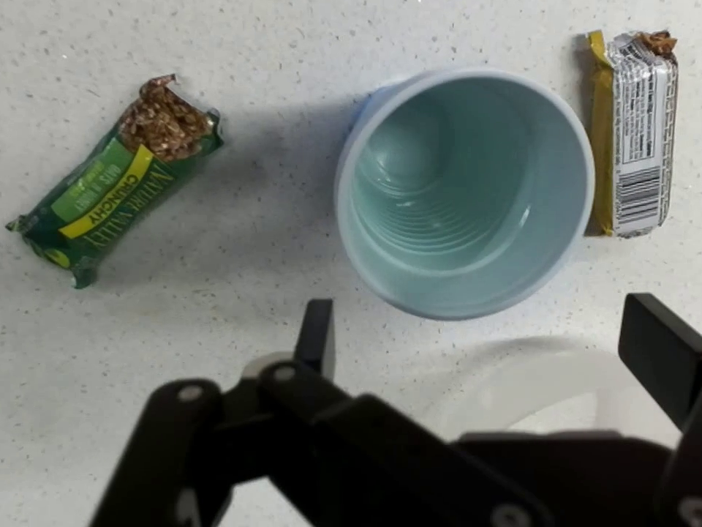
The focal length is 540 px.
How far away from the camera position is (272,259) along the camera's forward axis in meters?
0.33

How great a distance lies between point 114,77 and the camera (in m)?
0.28

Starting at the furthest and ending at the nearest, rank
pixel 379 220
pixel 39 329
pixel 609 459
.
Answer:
pixel 39 329
pixel 379 220
pixel 609 459

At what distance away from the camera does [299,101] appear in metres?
0.29

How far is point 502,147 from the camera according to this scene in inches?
9.33

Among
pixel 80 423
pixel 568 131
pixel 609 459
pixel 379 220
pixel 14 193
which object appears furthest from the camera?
pixel 80 423

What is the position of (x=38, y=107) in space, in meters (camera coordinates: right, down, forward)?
(-0.160, -0.080, 0.283)

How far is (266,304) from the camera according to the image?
1.122 ft

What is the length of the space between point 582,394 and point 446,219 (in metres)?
0.21

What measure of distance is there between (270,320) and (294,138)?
0.385ft

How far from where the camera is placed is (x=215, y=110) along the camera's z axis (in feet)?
0.90

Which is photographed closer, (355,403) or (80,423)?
(355,403)

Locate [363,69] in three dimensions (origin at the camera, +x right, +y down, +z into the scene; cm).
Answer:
(0.7, -10.4, 28.8)

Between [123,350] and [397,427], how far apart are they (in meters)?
0.30

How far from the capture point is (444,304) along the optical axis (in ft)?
0.68

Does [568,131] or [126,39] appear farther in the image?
[126,39]

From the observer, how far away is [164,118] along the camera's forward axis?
0.27m

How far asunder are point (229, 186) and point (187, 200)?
0.03m

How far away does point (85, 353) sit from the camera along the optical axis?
344mm

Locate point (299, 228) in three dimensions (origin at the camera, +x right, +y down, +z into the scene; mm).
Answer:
(-31, -21, 323)

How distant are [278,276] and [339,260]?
39 millimetres

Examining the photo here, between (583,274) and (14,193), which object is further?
(583,274)

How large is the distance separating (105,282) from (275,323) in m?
0.10
